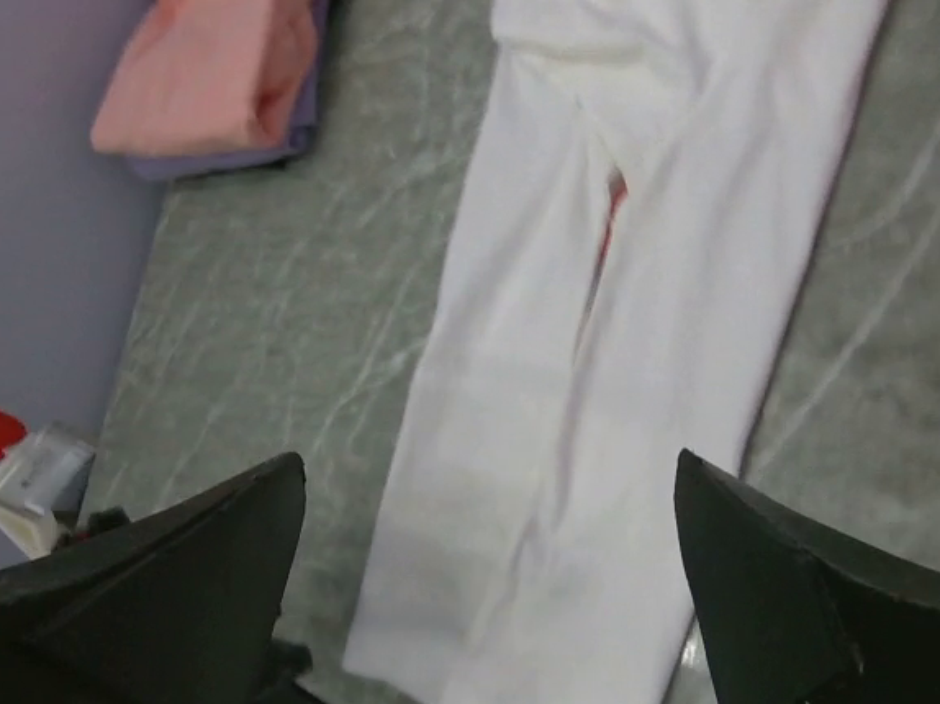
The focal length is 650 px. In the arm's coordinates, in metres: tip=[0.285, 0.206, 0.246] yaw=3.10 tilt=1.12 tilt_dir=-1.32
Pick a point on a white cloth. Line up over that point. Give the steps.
White cloth: pixel (526, 606)
Going straight down, the gripper lands at: (732, 486)
Gap right in the picture ≈ -0.128 m
Gap up in the picture ≈ -0.073 m
Picture right, in the arm's axes = (cos(yaw), sin(yaw)) = (cos(3.10), sin(3.10)) = (-0.999, 0.042)
Picture up, in the arm's axes = (-sin(yaw), cos(yaw)) = (-0.042, -0.999)
Move = gap right · picture right + gap up · picture up = -0.128 · (-0.999, 0.042) + (-0.073) · (-0.042, -0.999) = (0.131, 0.068) m
New position = tip + move = (0.285, 0.206) + (0.131, 0.068) = (0.416, 0.274) m
Length of the move = √(0.131² + 0.068²) = 0.148 m
Lined up before the move (within 0.02 m)? 0.148 ≥ 0.02, so no
